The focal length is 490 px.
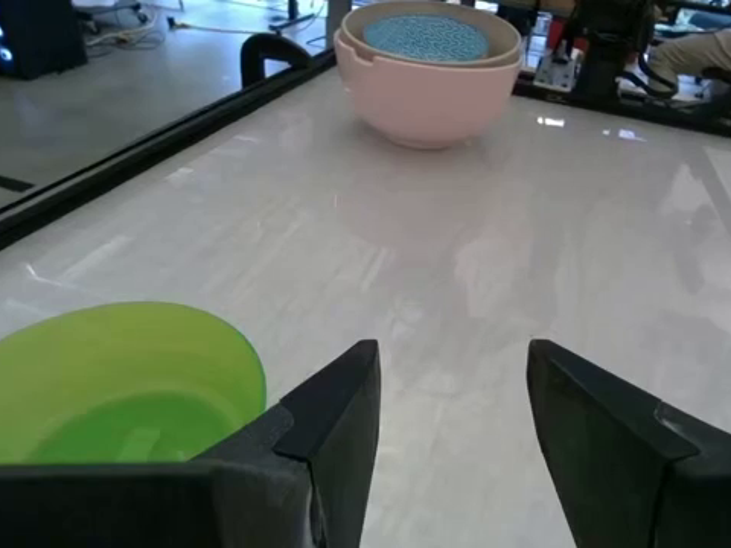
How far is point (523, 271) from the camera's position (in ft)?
1.181

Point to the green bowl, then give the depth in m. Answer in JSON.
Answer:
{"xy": [82, 387], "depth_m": 0.230}

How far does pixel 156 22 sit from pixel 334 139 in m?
3.368

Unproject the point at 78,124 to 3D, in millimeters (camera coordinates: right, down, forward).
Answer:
(-1198, -629, 2168)

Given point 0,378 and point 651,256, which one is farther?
point 651,256

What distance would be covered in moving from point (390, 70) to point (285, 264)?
197mm

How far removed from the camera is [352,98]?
48.3 centimetres

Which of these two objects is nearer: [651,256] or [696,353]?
[696,353]

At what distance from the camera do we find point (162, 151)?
464 mm

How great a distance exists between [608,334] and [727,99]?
450 mm

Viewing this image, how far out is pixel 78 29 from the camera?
2.708 m

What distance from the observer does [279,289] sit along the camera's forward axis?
33.3 cm

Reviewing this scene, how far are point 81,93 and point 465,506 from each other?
2807 millimetres

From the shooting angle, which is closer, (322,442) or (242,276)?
(322,442)

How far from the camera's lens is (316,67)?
0.641 metres

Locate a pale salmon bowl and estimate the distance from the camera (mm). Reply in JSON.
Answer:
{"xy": [425, 93], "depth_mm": 430}

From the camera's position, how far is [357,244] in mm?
378

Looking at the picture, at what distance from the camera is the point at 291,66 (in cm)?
63.7

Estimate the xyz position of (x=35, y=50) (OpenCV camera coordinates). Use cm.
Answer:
(-161.7, -109.9, 256.6)
